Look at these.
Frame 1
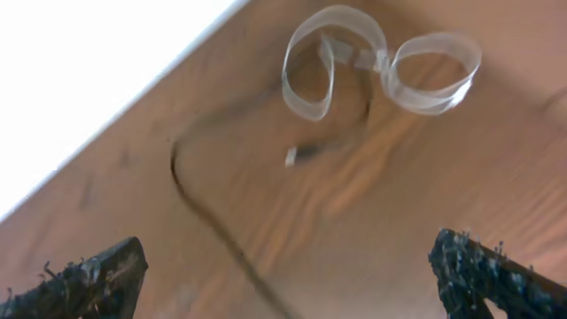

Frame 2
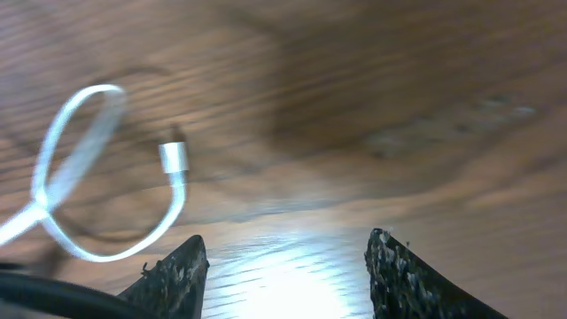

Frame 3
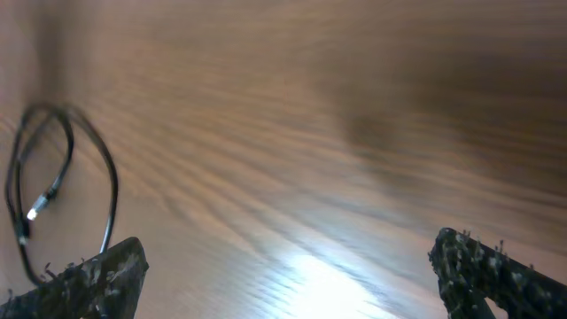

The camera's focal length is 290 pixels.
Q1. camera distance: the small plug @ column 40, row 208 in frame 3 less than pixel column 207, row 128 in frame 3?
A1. no

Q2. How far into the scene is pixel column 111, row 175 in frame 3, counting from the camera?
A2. Pixel column 111, row 175 in frame 3 sits about 0.270 metres away.

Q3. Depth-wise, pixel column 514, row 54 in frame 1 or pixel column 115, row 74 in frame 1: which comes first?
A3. It looks like pixel column 514, row 54 in frame 1 is nearer.

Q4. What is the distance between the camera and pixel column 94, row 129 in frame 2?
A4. Depth: 0.175 metres.

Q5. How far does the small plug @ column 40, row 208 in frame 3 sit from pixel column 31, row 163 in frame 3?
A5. It comes to 0.058 metres.

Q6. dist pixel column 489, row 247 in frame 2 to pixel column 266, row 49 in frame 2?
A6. Roughly 0.162 metres in a straight line.

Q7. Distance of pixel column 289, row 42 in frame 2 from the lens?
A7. 0.160 metres, roughly.

